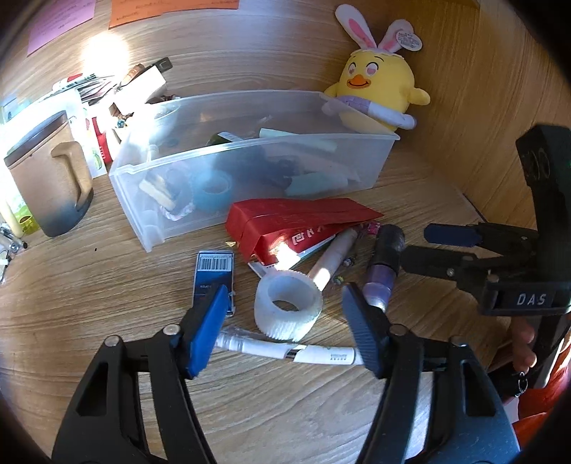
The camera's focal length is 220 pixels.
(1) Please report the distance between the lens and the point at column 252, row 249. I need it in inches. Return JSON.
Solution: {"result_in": 5.2}
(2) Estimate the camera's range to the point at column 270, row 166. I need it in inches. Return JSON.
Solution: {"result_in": 6.2}
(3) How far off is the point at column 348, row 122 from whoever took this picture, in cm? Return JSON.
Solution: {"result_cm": 25.1}
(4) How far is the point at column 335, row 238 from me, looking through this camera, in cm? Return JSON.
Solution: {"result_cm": 16.8}
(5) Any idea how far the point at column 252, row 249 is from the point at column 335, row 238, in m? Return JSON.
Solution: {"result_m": 0.069}
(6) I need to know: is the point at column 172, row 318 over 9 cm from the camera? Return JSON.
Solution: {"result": true}
